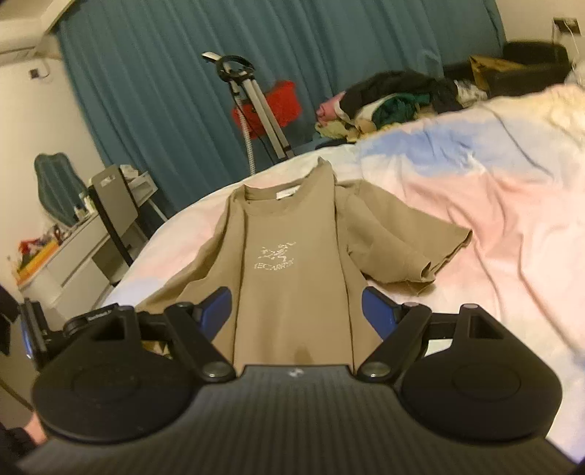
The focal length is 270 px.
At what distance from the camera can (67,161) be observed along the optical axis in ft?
4.714

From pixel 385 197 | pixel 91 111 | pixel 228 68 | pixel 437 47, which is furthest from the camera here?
pixel 91 111

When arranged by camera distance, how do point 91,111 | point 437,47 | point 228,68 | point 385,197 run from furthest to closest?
point 91,111, point 437,47, point 228,68, point 385,197

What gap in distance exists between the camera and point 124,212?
139.1 centimetres

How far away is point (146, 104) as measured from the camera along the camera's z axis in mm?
1652

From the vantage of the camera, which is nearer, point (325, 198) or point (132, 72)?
point (325, 198)

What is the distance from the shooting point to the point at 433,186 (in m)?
0.371

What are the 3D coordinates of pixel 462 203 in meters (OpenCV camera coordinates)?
(0.224, -0.029, 0.315)

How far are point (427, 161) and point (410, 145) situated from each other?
0.088m

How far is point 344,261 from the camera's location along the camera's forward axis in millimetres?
319

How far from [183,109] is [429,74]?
1.671 meters

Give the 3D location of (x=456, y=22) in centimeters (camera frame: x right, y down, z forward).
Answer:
(105.0, -132.5, 115.6)

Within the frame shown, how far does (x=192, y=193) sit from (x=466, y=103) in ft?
6.334

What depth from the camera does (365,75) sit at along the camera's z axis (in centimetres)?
150.2

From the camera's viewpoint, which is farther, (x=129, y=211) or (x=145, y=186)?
(x=145, y=186)

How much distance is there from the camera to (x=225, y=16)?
1.333 m

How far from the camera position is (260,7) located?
4.268 ft

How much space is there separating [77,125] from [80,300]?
151.8 centimetres

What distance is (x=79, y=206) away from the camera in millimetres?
1474

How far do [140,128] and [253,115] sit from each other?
1.078 m

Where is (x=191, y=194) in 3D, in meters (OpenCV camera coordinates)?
(-0.812, -0.238, 2.007)

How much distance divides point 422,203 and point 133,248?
182.9 cm

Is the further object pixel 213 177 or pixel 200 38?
pixel 213 177
